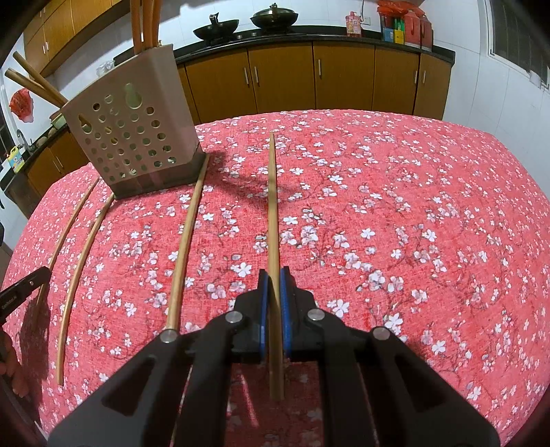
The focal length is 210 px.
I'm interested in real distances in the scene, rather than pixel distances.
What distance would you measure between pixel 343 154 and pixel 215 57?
1.17 metres

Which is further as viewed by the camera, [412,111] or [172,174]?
[412,111]

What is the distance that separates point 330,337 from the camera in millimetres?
63

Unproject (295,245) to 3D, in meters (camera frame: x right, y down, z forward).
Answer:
(0.014, 0.014, 0.144)

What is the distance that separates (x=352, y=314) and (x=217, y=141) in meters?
0.25

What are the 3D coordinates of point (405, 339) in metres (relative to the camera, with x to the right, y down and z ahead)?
(0.076, 0.066, 0.092)

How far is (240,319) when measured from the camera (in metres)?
0.07

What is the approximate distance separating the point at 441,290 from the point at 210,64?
1.34 metres

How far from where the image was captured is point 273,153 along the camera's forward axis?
0.22 metres

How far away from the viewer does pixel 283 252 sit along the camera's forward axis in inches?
5.58

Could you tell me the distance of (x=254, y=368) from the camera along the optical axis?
0.10 m

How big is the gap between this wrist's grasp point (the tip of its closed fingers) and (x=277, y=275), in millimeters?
5

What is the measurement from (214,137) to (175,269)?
20.0 centimetres

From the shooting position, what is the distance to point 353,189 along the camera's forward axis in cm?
17.4

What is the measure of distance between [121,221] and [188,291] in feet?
0.41

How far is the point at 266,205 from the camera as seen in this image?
0.17 metres

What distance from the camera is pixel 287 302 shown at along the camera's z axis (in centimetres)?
8.5

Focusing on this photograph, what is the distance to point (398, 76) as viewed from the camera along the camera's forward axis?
97.8cm

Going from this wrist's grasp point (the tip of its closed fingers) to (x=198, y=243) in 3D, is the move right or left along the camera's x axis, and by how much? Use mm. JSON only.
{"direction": "left", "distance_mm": 59}

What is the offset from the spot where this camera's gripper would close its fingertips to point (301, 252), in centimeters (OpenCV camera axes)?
(1.7, -1.8, 1.1)

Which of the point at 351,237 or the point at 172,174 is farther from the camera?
the point at 172,174

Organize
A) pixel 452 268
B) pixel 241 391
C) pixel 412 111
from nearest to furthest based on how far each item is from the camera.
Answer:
pixel 241 391 → pixel 452 268 → pixel 412 111

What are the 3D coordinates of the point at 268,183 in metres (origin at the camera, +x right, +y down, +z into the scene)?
(-0.005, -0.037, 0.190)

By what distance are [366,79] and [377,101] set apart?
0.19 metres

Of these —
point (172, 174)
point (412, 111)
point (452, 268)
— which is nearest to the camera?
point (452, 268)

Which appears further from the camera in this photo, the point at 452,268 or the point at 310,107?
the point at 310,107

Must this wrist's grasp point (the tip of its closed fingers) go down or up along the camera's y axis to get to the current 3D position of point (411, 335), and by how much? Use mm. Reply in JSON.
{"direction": "down", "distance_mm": 29}
